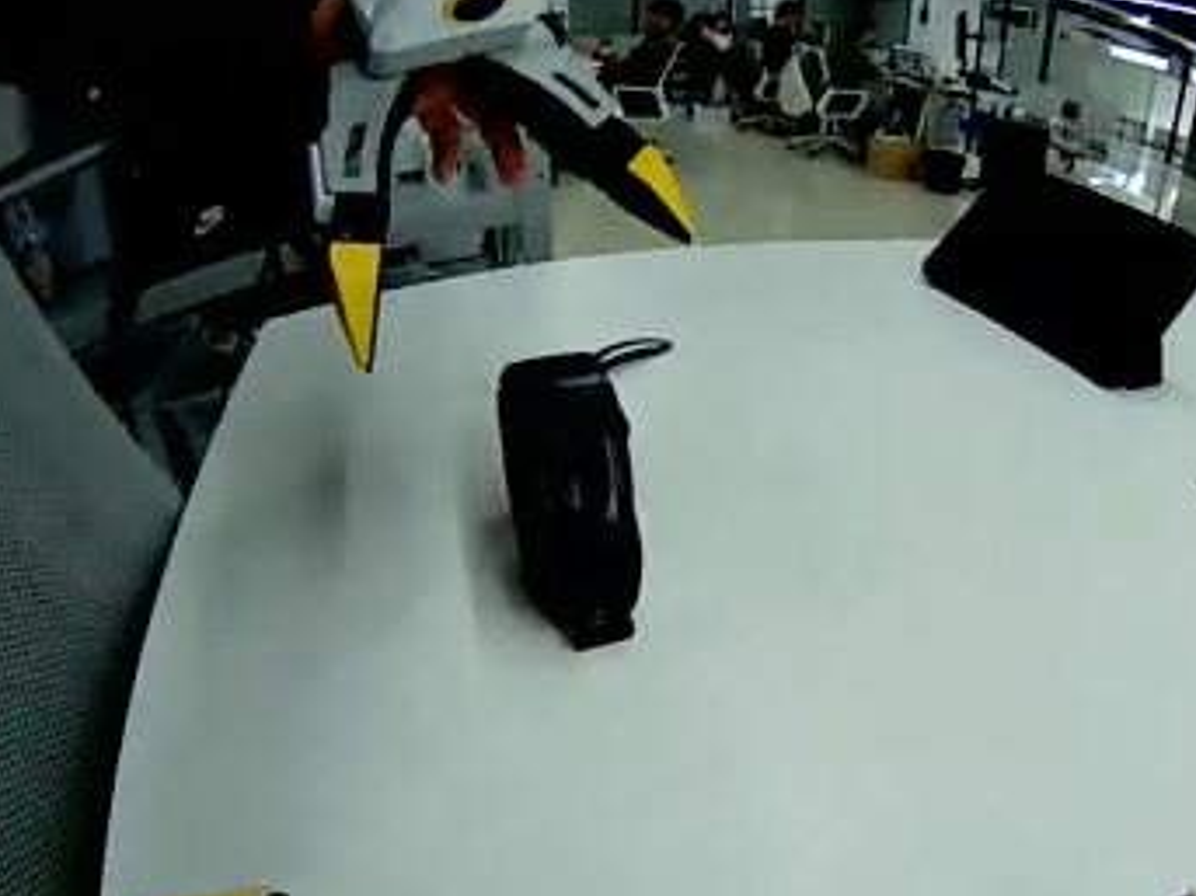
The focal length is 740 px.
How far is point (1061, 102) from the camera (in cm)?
458.6
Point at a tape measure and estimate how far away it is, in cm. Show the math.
Pixel: (570, 489)
Endpoints: (551, 622), (586, 352)
Size in the image = sqrt((586 - 551)^2 + (622 - 352)^2) = 272 px
True size ≈ 10.2 cm
Depth = focal length * true size / size in the image = 740 * 10.2 / 272 = 27.7 cm
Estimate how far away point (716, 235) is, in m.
3.094
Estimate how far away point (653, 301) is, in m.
0.536
